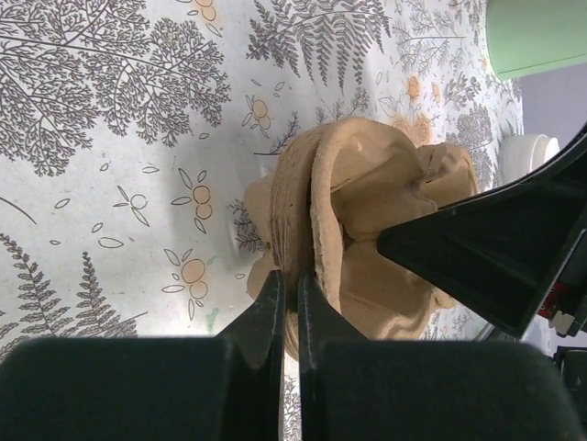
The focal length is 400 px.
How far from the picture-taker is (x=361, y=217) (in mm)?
209

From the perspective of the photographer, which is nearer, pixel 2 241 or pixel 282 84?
pixel 2 241

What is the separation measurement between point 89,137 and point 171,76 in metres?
0.048

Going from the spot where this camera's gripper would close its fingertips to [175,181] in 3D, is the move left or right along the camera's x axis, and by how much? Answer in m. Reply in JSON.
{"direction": "left", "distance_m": 0.055}

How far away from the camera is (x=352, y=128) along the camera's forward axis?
159mm

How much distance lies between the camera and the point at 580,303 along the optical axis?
159 millimetres

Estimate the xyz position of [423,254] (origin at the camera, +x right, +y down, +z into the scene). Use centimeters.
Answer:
(6.5, 1.7, 19.6)

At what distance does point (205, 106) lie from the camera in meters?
0.194

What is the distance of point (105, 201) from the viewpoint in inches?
6.33

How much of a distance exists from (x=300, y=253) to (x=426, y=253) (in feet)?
0.263

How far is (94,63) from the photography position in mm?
158

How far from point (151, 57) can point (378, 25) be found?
0.198 m

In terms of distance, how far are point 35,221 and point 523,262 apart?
0.197 metres

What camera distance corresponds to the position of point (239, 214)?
20.9 centimetres

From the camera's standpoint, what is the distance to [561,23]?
0.422 meters

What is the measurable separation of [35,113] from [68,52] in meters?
0.027

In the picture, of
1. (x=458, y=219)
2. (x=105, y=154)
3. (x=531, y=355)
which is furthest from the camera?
(x=458, y=219)

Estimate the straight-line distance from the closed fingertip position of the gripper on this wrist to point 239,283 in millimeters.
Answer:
68

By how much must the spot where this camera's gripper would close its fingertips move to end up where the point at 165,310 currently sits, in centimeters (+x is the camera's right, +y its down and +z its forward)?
(-5.9, 2.0, 3.0)

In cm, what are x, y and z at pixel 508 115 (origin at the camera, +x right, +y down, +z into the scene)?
(29.6, -14.4, 53.4)

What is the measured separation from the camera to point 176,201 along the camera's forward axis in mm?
183

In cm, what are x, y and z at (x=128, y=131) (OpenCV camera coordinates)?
(-6.9, -3.7, 16.8)

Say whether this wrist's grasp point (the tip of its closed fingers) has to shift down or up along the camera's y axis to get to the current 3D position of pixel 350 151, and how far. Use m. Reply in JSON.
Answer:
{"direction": "up", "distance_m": 0.049}

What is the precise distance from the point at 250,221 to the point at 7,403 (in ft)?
0.603

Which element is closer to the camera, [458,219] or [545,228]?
[545,228]

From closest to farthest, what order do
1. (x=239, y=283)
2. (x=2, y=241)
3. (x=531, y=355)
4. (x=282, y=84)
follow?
(x=531, y=355) → (x=2, y=241) → (x=239, y=283) → (x=282, y=84)

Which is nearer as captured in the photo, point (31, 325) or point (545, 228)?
point (31, 325)
